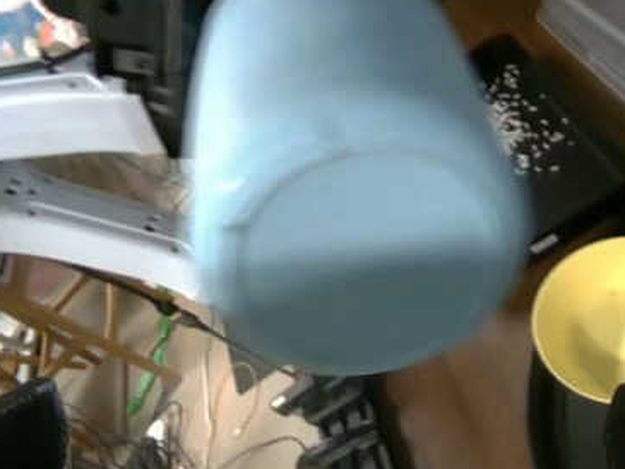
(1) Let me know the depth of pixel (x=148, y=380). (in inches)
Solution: around 86.3 in
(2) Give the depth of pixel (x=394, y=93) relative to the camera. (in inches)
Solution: around 3.3 in
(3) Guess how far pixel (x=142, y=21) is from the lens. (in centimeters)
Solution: around 20.5 cm
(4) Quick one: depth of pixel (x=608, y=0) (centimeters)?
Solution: around 58.0 cm
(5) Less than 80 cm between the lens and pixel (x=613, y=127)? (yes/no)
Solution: yes
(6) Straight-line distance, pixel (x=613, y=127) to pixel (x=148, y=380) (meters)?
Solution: around 2.034 m
